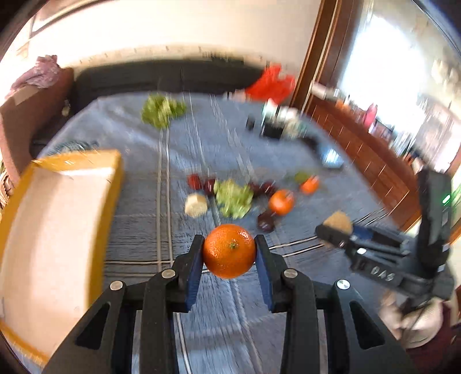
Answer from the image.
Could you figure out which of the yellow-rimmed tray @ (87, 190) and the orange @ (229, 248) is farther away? yellow-rimmed tray
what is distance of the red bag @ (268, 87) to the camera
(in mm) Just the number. 1057
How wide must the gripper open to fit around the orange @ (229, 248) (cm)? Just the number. 3.4
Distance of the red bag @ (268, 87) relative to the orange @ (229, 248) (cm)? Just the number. 125.8
